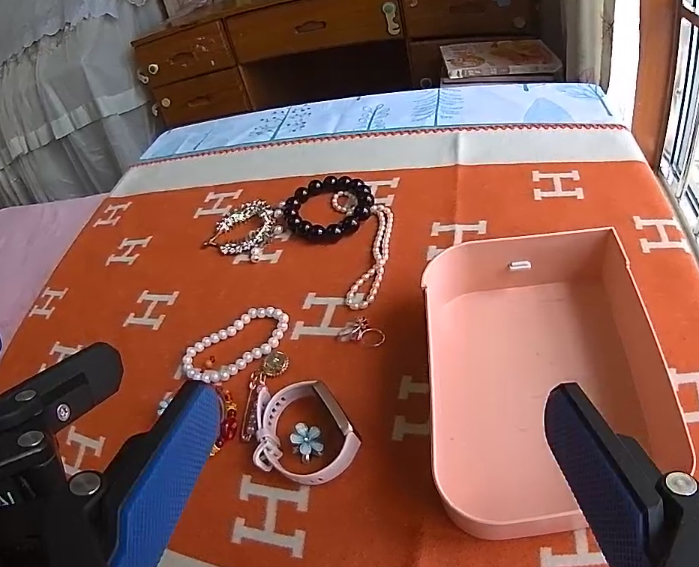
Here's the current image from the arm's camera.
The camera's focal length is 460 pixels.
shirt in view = false
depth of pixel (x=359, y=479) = 0.261m
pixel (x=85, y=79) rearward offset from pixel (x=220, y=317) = 0.847m
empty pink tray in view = true
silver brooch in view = true
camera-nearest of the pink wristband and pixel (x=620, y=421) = pixel (x=620, y=421)
